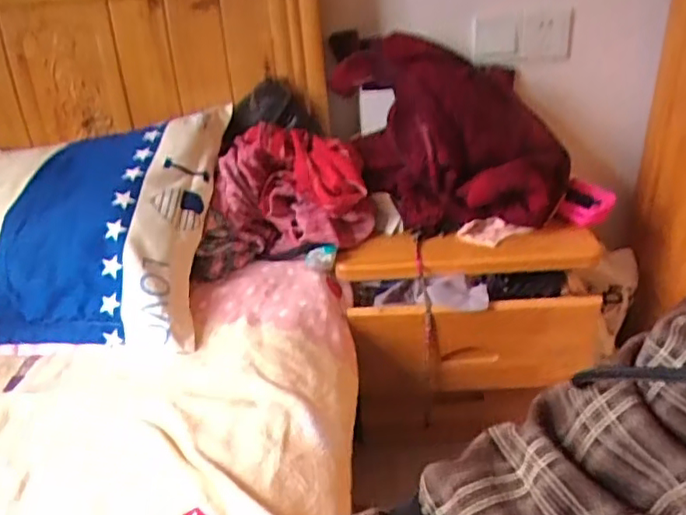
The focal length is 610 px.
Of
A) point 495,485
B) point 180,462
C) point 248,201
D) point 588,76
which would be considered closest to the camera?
point 495,485

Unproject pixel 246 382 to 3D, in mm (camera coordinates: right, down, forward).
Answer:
(-121, 158, 771)

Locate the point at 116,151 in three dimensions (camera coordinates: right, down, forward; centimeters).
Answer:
(-35.4, -16.6, 95.3)

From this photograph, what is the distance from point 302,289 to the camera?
0.94 m

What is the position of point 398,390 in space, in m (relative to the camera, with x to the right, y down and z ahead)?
(0.099, 0.238, 1.089)

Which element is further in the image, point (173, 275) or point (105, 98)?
point (105, 98)

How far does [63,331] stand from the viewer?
33.14 inches

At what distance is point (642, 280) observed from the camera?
1190 mm

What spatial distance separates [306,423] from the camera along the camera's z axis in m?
0.72

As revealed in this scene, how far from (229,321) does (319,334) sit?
5.11 inches

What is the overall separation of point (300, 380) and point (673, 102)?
2.819 feet

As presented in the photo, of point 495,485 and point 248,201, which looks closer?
point 495,485

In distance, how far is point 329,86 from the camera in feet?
3.71

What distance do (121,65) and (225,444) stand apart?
0.69m

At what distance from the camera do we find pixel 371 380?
105.3 centimetres

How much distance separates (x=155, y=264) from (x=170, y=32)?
1.319 ft

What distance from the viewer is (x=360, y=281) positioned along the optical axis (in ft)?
3.22

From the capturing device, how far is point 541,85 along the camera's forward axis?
1258 mm

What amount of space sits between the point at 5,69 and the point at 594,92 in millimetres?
1202

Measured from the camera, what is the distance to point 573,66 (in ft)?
4.21

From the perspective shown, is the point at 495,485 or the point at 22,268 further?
the point at 22,268

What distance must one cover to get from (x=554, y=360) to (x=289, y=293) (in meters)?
0.44

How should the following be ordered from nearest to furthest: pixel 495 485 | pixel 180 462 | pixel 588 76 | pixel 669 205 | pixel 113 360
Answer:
pixel 495 485 < pixel 180 462 < pixel 113 360 < pixel 669 205 < pixel 588 76
